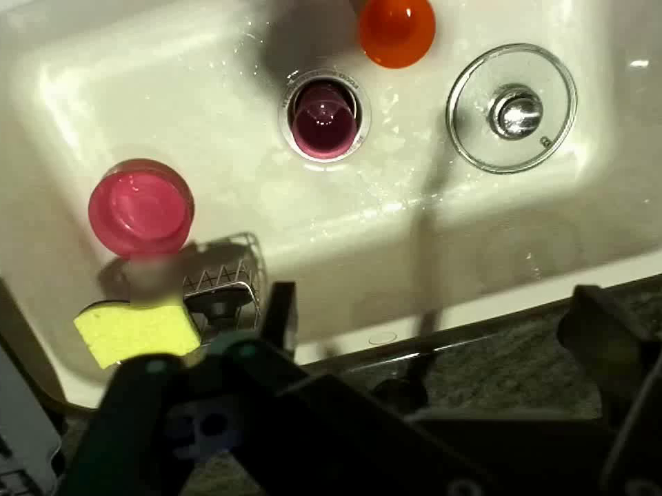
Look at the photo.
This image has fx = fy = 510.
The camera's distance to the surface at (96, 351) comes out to 22.0in.
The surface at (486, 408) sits 20.9in from the camera.
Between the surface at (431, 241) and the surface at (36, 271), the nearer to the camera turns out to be the surface at (36, 271).
